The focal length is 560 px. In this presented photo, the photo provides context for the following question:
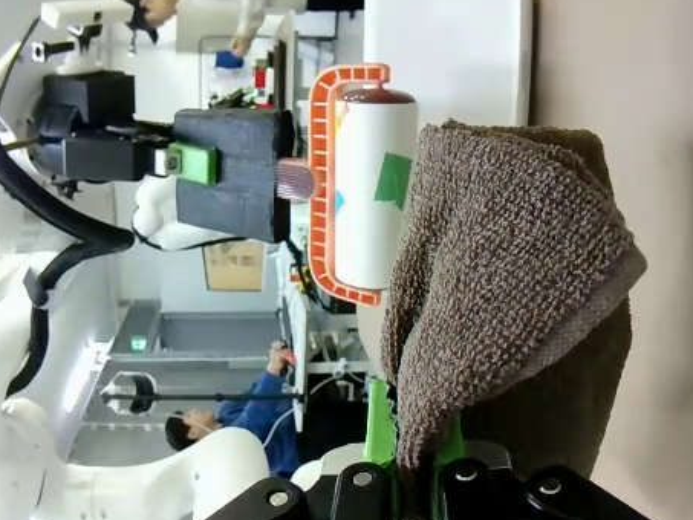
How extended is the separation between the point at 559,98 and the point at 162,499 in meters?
0.74

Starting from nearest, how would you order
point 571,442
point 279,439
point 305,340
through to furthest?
point 571,442
point 305,340
point 279,439

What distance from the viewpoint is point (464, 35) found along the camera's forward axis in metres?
0.32

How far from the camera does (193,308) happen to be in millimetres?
5234

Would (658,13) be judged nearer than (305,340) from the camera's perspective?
Yes

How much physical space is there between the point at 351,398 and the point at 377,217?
8.180 ft

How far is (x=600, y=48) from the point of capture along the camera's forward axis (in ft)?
0.83

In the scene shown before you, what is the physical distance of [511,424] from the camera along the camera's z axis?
0.450 feet

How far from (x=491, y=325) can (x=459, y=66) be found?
0.835 ft

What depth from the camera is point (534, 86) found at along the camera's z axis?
12.69 inches

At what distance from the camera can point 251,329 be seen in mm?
5120

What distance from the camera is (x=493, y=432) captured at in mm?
136

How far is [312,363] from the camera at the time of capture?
233.5 centimetres

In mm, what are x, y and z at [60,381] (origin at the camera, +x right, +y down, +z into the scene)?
(-2169, 943, 3813)

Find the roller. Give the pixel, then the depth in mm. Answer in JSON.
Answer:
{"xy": [361, 190], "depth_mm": 274}

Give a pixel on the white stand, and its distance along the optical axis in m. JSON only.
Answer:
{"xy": [448, 52], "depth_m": 0.326}

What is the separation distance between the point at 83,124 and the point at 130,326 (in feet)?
16.62

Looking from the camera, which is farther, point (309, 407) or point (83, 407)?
point (83, 407)

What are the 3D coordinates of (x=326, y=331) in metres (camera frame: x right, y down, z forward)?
(-0.082, 0.303, 2.361)

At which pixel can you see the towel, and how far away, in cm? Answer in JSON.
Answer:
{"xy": [510, 283], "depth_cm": 11.1}
